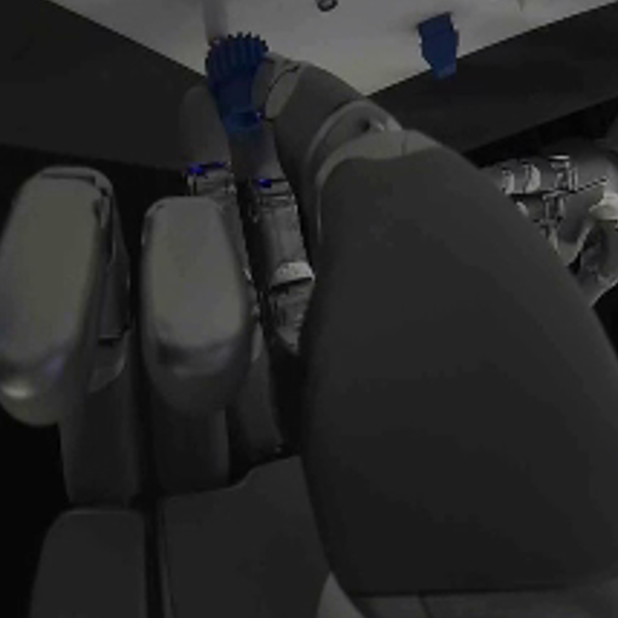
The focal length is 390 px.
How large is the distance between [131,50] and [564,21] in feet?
0.881

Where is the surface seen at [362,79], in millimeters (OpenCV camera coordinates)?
(34, -119, 231)

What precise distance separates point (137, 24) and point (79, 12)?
24 millimetres

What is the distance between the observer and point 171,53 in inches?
5.84

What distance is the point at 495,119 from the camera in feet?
1.408

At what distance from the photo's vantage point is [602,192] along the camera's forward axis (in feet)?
0.871

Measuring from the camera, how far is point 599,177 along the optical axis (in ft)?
0.857

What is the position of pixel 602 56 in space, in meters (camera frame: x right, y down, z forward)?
(0.284, -0.187, 0.270)

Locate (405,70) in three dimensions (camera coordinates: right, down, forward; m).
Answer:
(0.064, -0.127, 0.233)

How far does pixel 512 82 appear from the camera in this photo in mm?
301

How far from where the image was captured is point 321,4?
117 mm

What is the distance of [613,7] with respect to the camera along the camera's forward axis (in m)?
0.180

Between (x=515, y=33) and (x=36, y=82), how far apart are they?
0.277m

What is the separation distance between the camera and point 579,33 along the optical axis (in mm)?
215

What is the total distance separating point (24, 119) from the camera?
15.9 cm
